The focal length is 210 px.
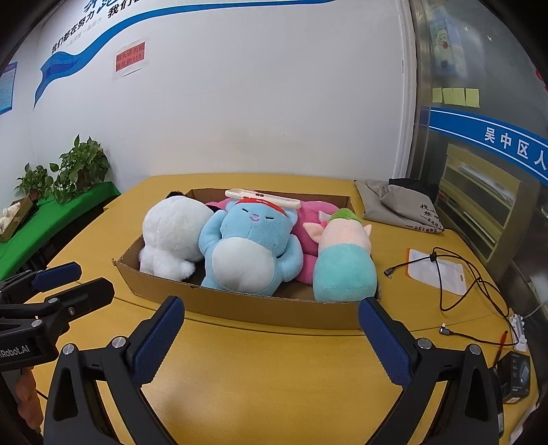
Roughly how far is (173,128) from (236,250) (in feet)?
2.780

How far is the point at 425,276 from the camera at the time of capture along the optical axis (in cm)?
38.1

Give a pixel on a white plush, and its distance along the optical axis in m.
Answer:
[171, 236], 0.330 m

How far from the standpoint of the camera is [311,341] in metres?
0.290

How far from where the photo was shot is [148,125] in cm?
81.2

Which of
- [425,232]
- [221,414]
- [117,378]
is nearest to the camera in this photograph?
[117,378]

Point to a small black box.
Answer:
(514, 380)

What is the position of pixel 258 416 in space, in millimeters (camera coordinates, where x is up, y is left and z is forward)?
(-226, 16, 193)

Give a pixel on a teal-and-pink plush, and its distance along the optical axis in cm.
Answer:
(343, 264), 26.4 cm

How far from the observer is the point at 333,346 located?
10.98 inches

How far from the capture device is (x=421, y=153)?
2.374ft

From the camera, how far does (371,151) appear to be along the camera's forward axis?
2.644ft

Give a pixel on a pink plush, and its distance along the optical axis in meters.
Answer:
[307, 215], 0.388 meters

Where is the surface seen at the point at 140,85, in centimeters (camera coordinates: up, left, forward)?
(73.4, 63.4, 68.8)

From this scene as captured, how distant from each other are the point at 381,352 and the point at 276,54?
94.6cm

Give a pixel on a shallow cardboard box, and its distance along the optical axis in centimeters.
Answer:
(274, 312), 28.4 centimeters

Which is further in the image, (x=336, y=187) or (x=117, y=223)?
(x=336, y=187)

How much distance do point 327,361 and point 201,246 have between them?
0.269 m

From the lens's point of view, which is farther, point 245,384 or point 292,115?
point 292,115

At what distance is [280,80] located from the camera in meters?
0.681

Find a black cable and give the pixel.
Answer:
(433, 257)

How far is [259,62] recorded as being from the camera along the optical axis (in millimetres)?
640

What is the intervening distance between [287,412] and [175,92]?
1111mm
